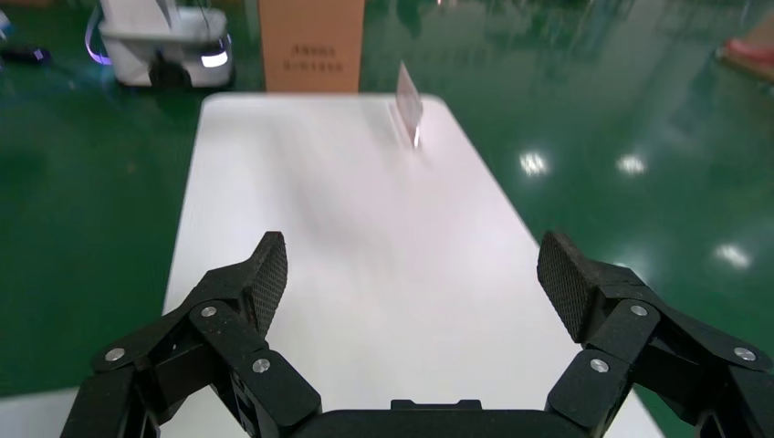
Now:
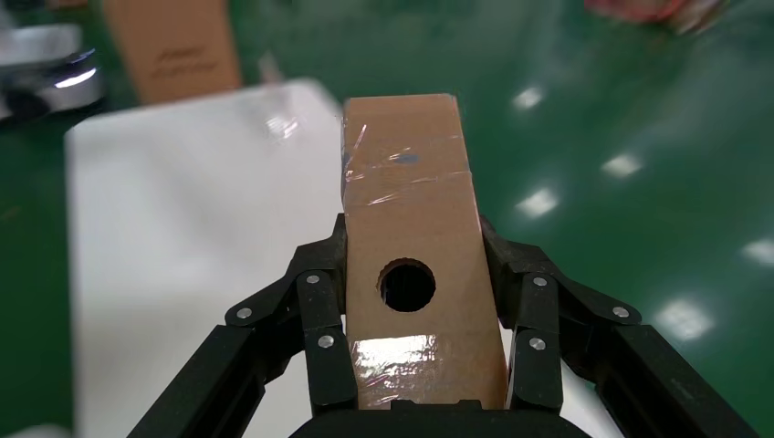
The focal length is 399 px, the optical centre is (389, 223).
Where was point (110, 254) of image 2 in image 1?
[211, 234]
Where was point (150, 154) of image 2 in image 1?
[270, 140]
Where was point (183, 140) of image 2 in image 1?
[305, 133]
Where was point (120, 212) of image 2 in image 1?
[229, 192]
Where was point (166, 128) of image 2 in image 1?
[290, 117]
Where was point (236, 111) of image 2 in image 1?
[362, 114]
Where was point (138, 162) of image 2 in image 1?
[257, 146]
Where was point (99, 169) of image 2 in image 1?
[219, 144]
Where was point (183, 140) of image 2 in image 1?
[304, 132]
